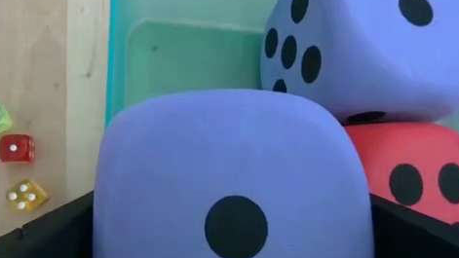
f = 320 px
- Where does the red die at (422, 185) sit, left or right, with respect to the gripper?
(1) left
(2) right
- (2)
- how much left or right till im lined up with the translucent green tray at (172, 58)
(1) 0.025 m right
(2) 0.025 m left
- (2)
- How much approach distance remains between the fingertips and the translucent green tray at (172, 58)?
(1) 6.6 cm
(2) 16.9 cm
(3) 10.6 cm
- (3)
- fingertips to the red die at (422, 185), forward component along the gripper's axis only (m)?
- 0.015 m
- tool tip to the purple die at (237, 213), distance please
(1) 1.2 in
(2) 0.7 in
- (1)
